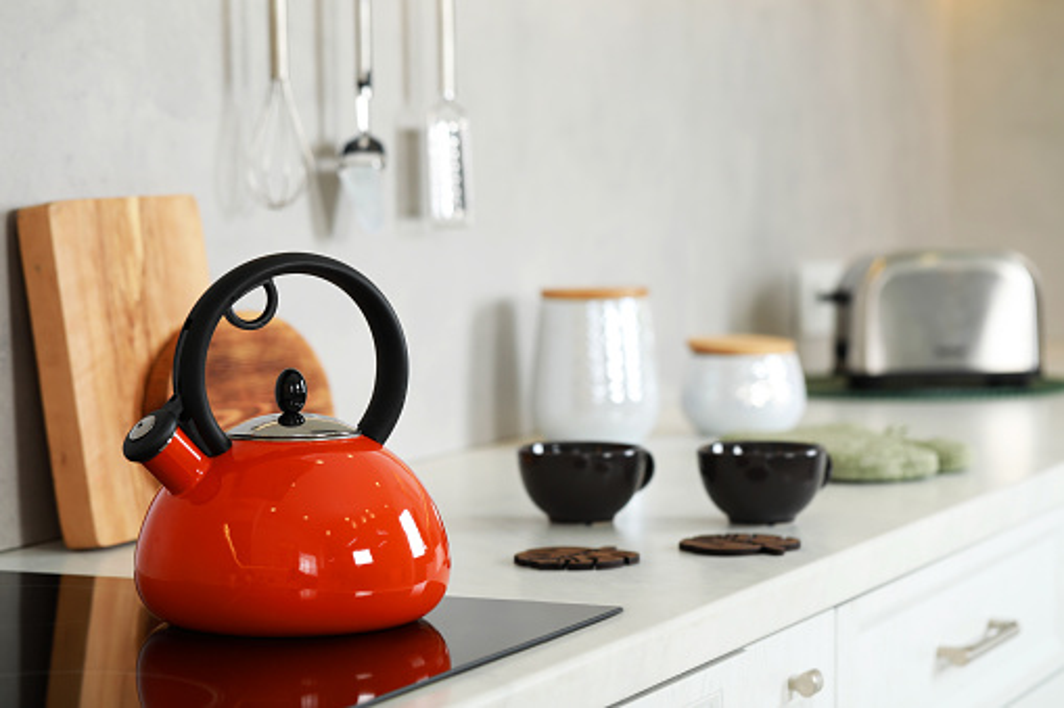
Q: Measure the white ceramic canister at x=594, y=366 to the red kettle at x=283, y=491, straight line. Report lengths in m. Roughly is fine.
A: 0.9 metres
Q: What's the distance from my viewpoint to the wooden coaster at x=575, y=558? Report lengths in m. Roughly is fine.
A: 1.8 metres
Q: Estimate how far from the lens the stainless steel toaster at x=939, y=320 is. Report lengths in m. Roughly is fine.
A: 3.0 metres
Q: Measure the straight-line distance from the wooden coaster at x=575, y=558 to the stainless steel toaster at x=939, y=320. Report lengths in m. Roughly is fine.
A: 1.3 metres
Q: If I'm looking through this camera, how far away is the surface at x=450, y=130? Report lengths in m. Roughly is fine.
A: 2.3 metres
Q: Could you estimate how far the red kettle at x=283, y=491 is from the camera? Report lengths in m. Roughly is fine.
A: 1.5 metres
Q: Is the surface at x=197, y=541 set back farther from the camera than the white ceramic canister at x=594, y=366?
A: No
